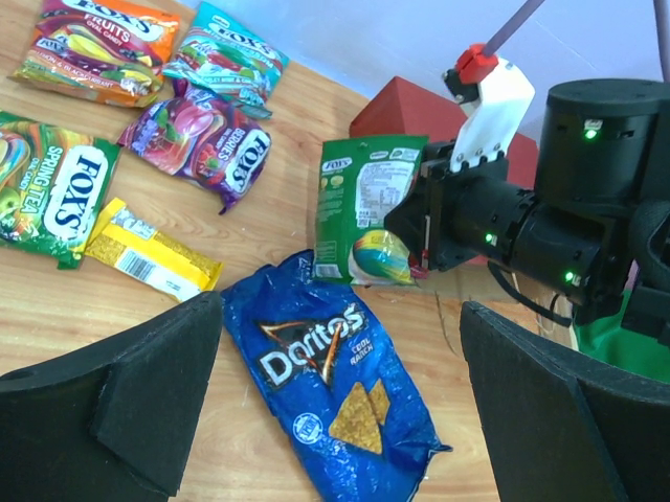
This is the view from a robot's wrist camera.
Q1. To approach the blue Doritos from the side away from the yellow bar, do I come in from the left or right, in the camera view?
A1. Right.

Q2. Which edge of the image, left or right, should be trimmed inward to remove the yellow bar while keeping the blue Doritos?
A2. Left.

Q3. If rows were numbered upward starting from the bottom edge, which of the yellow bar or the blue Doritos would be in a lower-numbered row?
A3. The blue Doritos.

